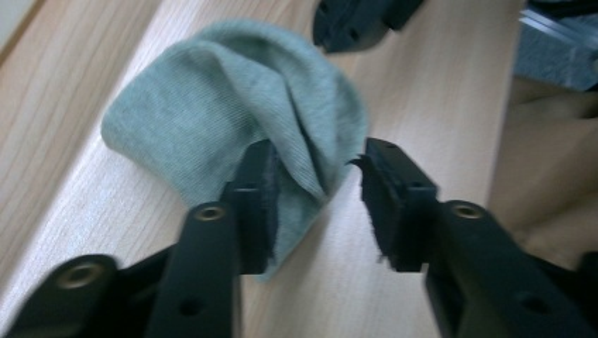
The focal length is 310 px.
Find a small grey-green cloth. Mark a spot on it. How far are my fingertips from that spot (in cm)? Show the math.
Where the fingertips would meet: pixel (325, 189), depth ≈ 11.4 cm
Small grey-green cloth: pixel (241, 88), depth ≈ 9.1 cm
Forward = object depth - fingertip depth = 9.1 - 11.4 = -2.3 cm
Right of the fingertips ≈ -2.7 cm
Down from the fingertips ≈ -3.2 cm
Total distance = sqrt(forward^2 + right^2 + down^2) = sqrt((-2.3)^2 + (-2.7)^2 + (-3.2)^2) = 4.8 cm
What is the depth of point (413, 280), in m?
0.132
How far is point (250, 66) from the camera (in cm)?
9.1
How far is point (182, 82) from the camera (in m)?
0.089
